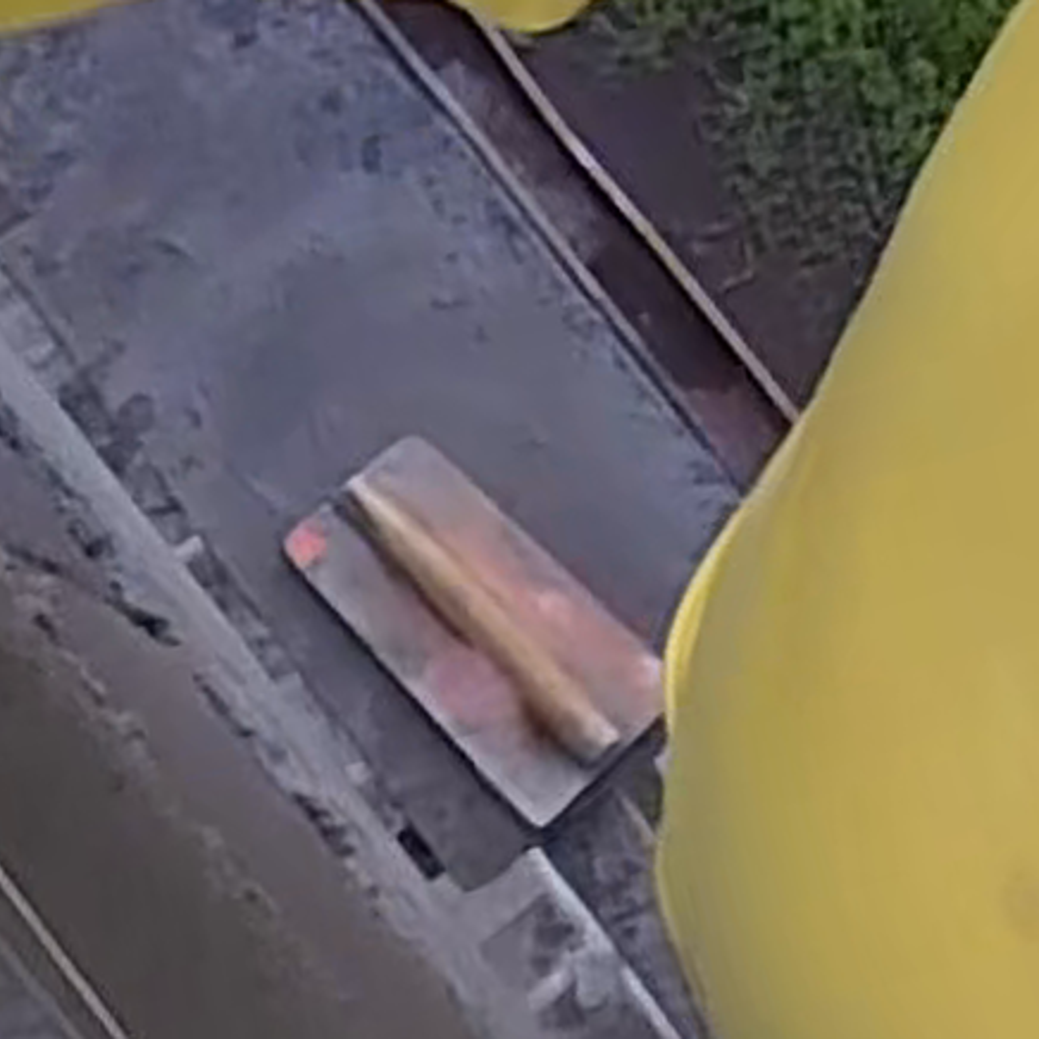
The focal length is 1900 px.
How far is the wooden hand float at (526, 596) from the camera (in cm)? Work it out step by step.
Endpoints: (345, 480), (612, 765)
Actual size ≈ 29.5 cm
Size in the image = √((612 − 345)² + (765 − 480)²) = 391 px
Distance = focal length × actual size ÷ size in the image = 1900 × 29.5 ÷ 391 = 143.4 cm
